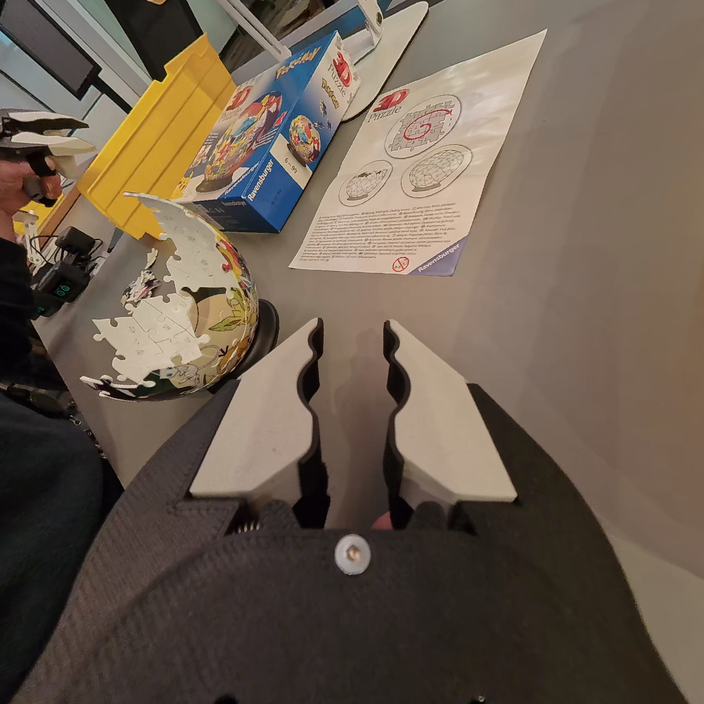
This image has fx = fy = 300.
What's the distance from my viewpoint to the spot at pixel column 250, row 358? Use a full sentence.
The spot at pixel column 250, row 358 lies at roughly 9 inches from the camera.
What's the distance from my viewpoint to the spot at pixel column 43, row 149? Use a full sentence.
The spot at pixel column 43, row 149 lies at roughly 17 inches from the camera.
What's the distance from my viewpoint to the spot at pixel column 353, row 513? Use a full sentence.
The spot at pixel column 353, row 513 lies at roughly 6 inches from the camera.
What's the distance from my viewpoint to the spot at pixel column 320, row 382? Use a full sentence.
The spot at pixel column 320, row 382 lies at roughly 8 inches from the camera.
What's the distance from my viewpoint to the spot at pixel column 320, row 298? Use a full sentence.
The spot at pixel column 320, row 298 lies at roughly 9 inches from the camera.
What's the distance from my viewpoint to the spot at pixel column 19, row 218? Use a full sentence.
The spot at pixel column 19, row 218 lies at roughly 43 inches from the camera.
